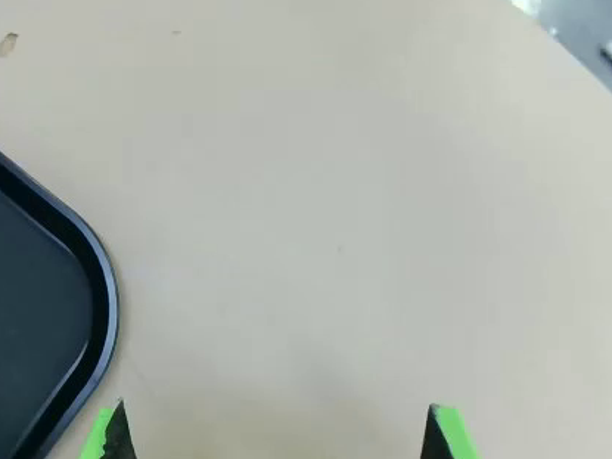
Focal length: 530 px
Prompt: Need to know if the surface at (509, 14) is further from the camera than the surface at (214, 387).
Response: Yes.

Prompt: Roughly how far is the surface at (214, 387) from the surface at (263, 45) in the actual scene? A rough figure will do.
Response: About 18cm.

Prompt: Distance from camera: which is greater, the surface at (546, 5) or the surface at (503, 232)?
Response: The surface at (546, 5).

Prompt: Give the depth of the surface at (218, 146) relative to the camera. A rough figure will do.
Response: About 27cm.

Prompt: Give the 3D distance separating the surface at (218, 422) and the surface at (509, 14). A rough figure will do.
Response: About 32cm.

